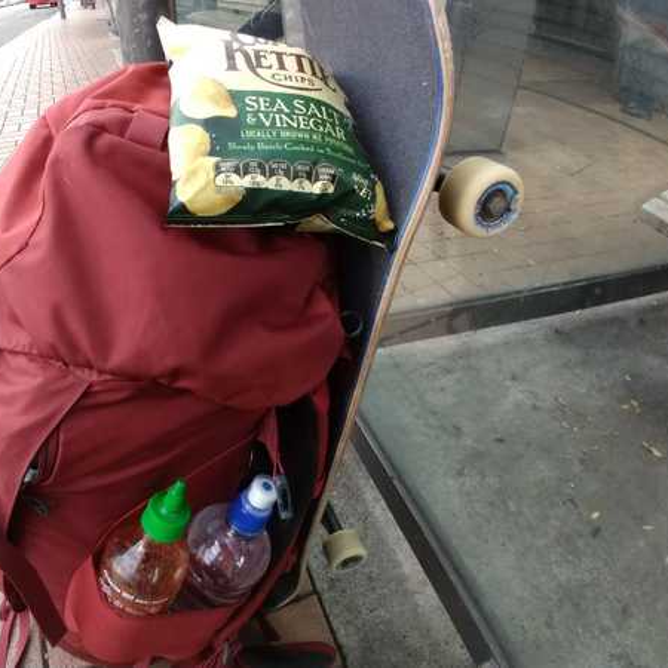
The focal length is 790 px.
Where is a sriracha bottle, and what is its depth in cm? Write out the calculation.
Position in the image: (147, 555)
Edge pixels: (123, 610), (180, 480)
Span in pixels = sqrt((180 - 123)^2 + (610 - 480)^2) = 142 px
Actual span: about 12.8 cm
Depth = focal length * actual span / span in pixels = 790 * 12.8 / 142 = 71.2 cm
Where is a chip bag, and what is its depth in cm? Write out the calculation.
Position in the image: (263, 138)
Edge pixels: (159, 34), (382, 242)
Span in pixels = sqrt((382 - 159)^2 + (242 - 34)^2) = 305 px
Actual span: about 23.8 cm
Depth = focal length * actual span / span in pixels = 790 * 23.8 / 305 = 61.6 cm
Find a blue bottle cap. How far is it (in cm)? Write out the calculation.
Position in the image: (253, 506)
Edge pixels: (238, 532), (269, 477)
Span in pixels = sqrt((269 - 238)^2 + (532 - 477)^2) = 63 px
Actual span: about 5.4 cm
Depth = focal length * actual span / span in pixels = 790 * 5.4 / 63 = 67.7 cm
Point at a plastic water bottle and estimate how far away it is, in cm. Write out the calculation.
Position in the image: (230, 547)
Edge pixels: (199, 606), (266, 475)
Span in pixels = sqrt((266 - 199)^2 + (606 - 475)^2) = 147 px
Actual span: about 13.9 cm
Depth = focal length * actual span / span in pixels = 790 * 13.9 / 147 = 74.7 cm
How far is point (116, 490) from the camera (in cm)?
66.1
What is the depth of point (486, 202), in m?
0.630
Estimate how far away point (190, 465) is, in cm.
68.1
